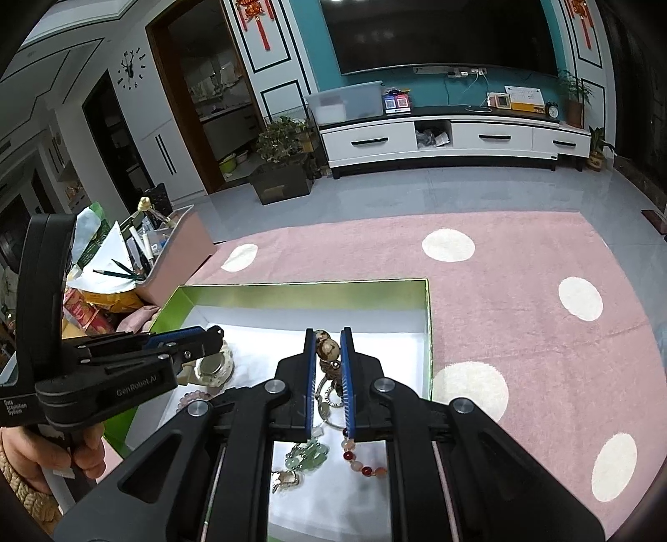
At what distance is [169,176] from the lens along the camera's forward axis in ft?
7.628

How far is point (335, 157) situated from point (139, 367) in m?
1.713

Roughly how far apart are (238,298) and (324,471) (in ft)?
0.613

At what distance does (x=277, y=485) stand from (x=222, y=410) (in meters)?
0.150

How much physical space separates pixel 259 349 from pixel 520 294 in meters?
0.295

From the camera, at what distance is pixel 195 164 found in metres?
2.188

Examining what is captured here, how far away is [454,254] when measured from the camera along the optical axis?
11.76 inches

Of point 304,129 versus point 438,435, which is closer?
point 438,435

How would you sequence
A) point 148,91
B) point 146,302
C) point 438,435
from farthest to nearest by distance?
1. point 148,91
2. point 146,302
3. point 438,435

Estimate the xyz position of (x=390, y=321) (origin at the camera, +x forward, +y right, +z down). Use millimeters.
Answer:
(226, 55, 46)

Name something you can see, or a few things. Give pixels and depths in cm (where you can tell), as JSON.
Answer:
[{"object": "green charm", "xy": [311, 455], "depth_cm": 16.5}, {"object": "wooden bead bracelet", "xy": [326, 348]}]

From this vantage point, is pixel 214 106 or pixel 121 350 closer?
pixel 121 350

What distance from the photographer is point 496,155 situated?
129.9 cm

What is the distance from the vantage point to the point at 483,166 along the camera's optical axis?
1.409m

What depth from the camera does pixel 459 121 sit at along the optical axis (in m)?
1.238

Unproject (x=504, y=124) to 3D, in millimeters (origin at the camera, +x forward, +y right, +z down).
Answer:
(1136, 1095, -922)

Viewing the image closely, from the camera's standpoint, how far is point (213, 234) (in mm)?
1597

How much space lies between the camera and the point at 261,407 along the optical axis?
0.066 m
